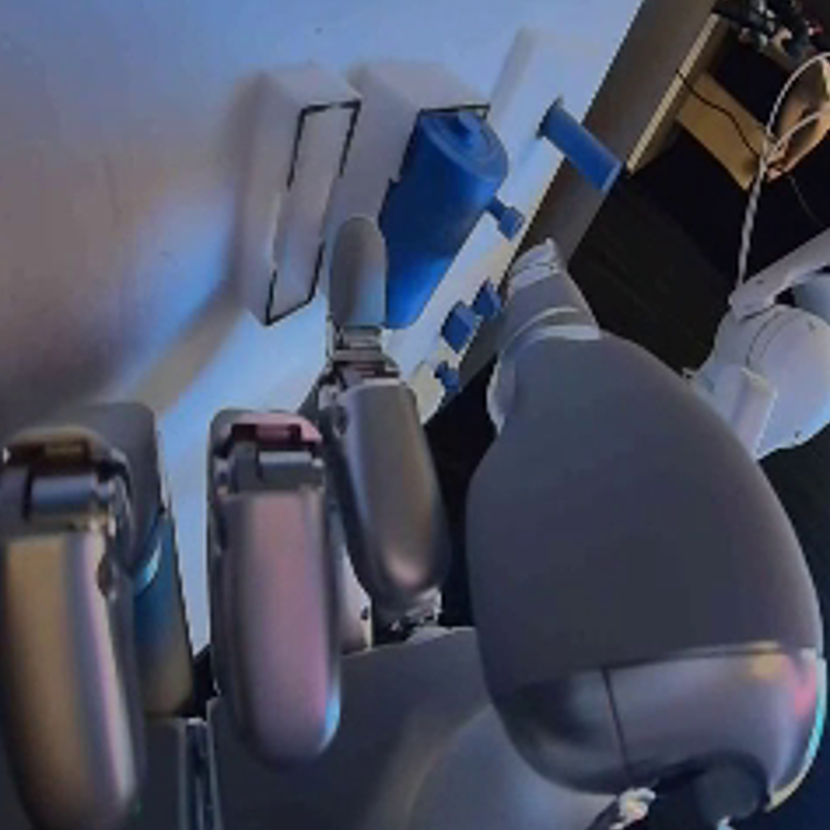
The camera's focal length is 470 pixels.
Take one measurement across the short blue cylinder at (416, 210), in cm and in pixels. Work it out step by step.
Actual size ≈ 2.5 cm
Opposite edges: (388, 196), (466, 235)
Apparent size = √((466 - 388)² + (235 - 196)²) = 87 px
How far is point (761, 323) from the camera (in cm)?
29.8
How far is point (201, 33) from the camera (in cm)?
7.4
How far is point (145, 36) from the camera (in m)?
0.07
